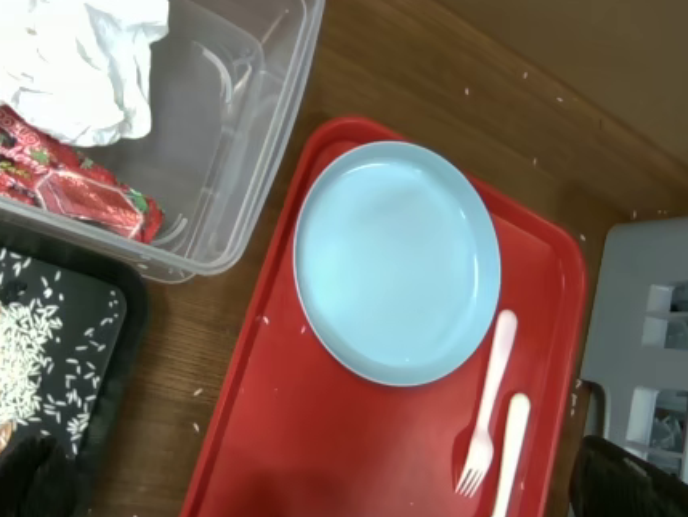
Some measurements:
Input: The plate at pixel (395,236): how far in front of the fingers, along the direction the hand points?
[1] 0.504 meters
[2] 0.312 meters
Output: [2] 0.312 meters
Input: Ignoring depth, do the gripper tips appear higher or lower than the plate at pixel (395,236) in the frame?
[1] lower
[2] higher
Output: [1] lower
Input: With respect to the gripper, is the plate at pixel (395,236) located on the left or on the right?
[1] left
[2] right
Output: [2] right
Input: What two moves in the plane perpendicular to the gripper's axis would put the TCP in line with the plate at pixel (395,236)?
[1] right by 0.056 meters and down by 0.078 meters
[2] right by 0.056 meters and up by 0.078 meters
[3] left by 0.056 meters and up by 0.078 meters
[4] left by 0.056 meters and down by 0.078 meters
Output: [1] right by 0.056 meters and down by 0.078 meters
